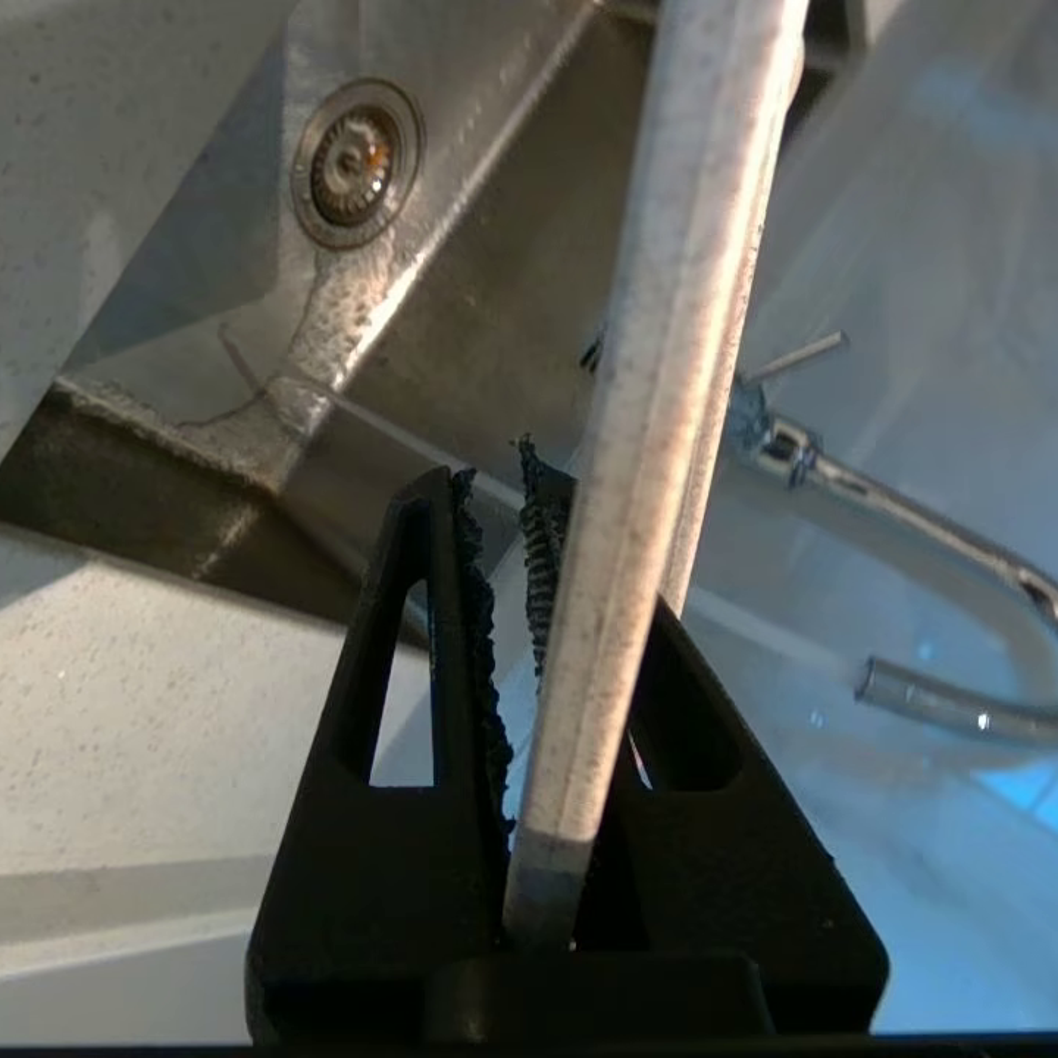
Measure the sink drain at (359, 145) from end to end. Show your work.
True span ≈ 11.4 cm
Edge pixels: (334, 247), (376, 80)
Apparent span = √((376 - 334)² + (247 - 80)²) = 172 px
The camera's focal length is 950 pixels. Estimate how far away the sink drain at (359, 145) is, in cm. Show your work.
Depth = focal length · true span / apparent span = 950 · 11.4 / 172 = 63.0 cm
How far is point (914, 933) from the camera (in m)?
0.60
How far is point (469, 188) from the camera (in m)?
0.74
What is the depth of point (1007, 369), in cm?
64.6
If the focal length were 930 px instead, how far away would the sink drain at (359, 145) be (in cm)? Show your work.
Depth = focal length · true span / apparent span = 930 · 11.4 / 172 = 61.6 cm
